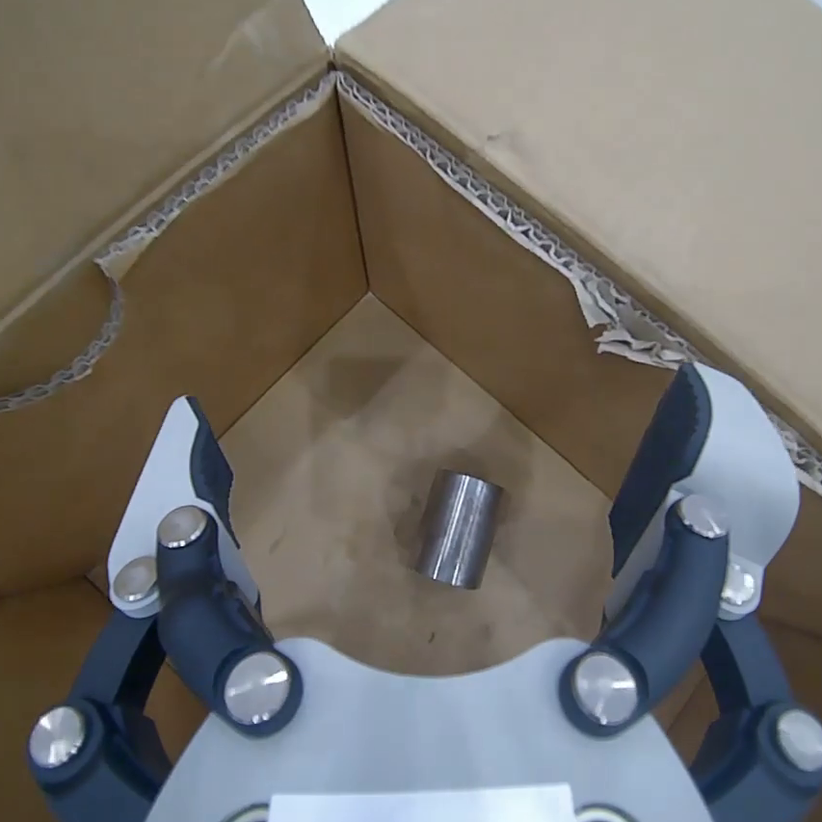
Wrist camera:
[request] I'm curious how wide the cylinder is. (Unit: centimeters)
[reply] 3.5 cm
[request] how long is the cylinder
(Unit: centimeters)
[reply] 5.0 cm
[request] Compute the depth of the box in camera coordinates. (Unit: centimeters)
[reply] 13.6 cm
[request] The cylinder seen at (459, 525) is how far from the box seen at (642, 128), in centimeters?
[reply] 18.1 cm
